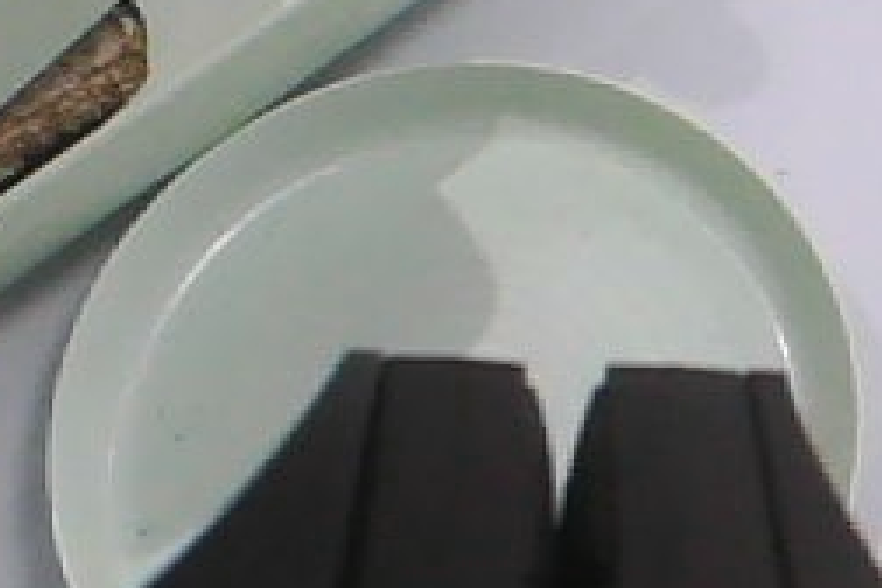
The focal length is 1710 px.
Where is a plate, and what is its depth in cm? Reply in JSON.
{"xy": [502, 211], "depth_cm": 43.4}
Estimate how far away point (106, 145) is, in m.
0.391
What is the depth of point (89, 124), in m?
0.387
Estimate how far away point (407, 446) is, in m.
0.103
